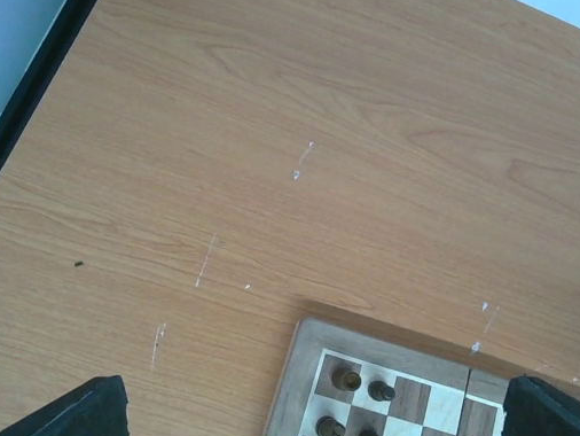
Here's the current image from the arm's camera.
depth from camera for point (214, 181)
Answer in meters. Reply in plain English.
Looking through the camera, point (214, 181) is about 0.388 m away.
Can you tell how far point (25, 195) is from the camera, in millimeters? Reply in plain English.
Looking through the camera, point (25, 195) is about 364 mm away.
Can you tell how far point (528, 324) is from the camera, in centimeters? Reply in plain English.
The distance from the camera to point (528, 324) is 39.0 cm.
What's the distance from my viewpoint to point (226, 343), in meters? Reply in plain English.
The depth of point (226, 343) is 0.353 m.
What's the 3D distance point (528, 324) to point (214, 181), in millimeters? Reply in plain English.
Between point (528, 324) and point (214, 181), the distance is 308 mm.
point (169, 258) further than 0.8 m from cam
no
